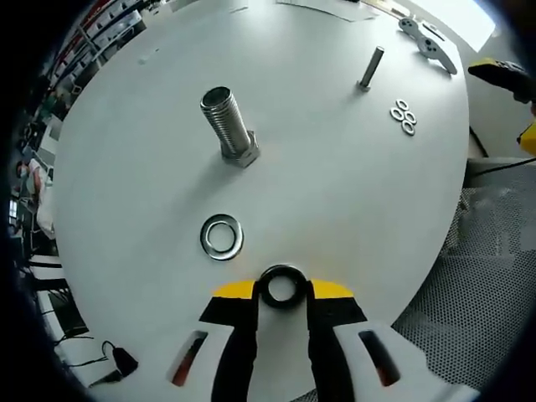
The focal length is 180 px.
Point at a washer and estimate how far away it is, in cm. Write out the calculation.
Position in the image: (219, 219)
Opposite edges: (221, 214), (221, 260)
Span in pixels = 260 - 214 = 46 px
Actual span ~ 3.5 cm
Depth = focal length * actual span / span in pixels = 180 * 3.5 / 46 = 13.7 cm
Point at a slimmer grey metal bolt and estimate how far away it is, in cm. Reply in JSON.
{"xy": [371, 73], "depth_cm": 13.0}
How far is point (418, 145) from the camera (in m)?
0.144
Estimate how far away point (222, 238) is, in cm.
13.1
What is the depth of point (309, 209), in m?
0.134
